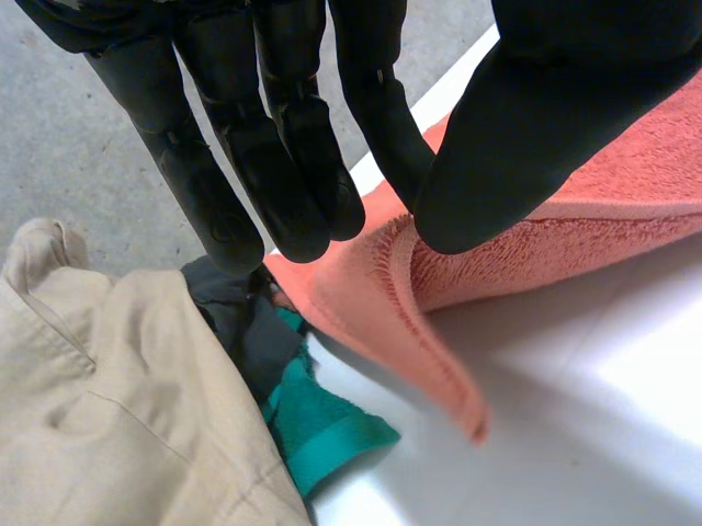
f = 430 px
camera-to-teal cloth located at (318, 421) distance ... 22.3 cm
distance camera to the point at (257, 413) ... 22.3 cm
viewer distance to the point at (574, 459) ... 15.4 cm
